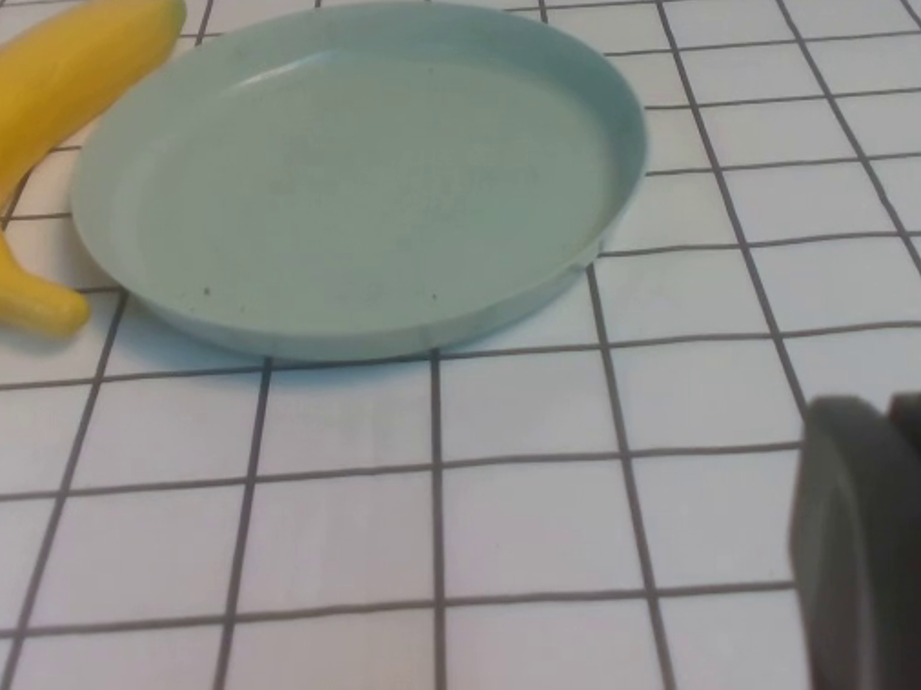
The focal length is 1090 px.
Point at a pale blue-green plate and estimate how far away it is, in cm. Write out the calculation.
Location: (366, 181)
Endpoints: (72, 194), (642, 169)
Size in pixels = sqrt((642 - 72)**2 + (194 - 169)**2) = 571 px
Physical size ~ 18.1 cm
Depth = focal length * physical size / size in pixels = 1090 * 18.1 / 571 = 34.6 cm
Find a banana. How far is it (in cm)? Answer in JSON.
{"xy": [35, 90], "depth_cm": 36.9}
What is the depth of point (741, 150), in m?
0.383
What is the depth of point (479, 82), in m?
0.413
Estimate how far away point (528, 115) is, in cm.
39.6
